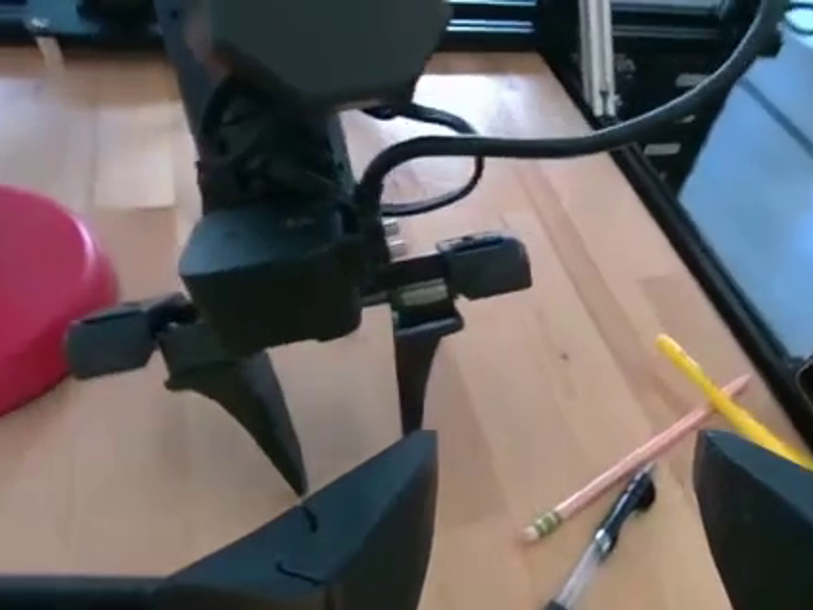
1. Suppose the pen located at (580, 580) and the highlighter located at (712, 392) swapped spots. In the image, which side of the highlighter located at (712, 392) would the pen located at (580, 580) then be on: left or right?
right
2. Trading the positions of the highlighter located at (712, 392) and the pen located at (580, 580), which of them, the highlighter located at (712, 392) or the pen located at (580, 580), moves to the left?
the highlighter
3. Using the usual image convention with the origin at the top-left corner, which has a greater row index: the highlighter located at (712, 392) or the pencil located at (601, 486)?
the pencil
